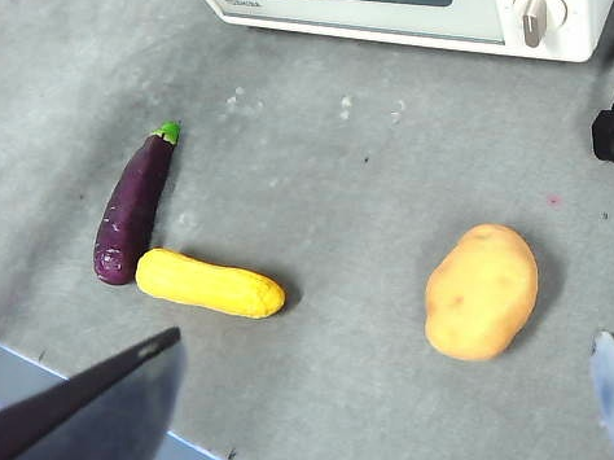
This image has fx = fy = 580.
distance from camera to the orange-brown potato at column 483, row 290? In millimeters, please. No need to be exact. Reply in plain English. The depth is 353 mm.
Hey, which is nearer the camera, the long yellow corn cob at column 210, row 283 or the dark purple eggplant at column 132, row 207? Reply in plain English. That would be the long yellow corn cob.
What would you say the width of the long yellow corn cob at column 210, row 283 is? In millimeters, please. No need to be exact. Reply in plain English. About 34 mm.
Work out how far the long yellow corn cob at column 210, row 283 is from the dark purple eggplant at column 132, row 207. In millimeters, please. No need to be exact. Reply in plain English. The distance is about 127 mm.
